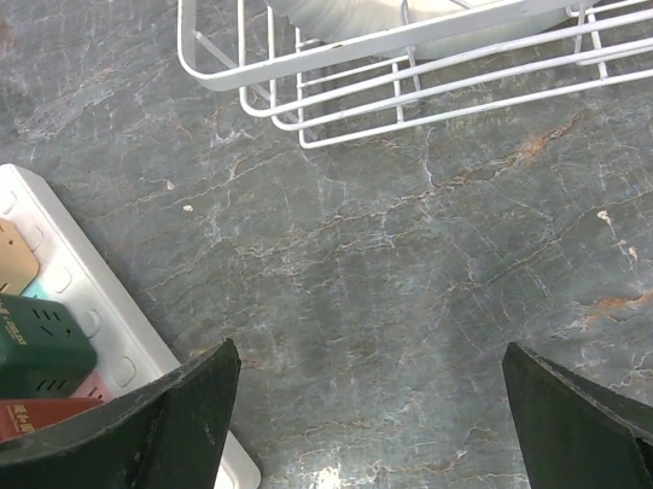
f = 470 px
Q1. If this image loads line by line from the top down, which of the green cube near (45, 355) or the white power strip near (74, 277) appears on screen first?
A1. the white power strip

Q2. To slide the green cube near (45, 355) toward the centre of the photo, which side of it should I push, right or left?
A2. left

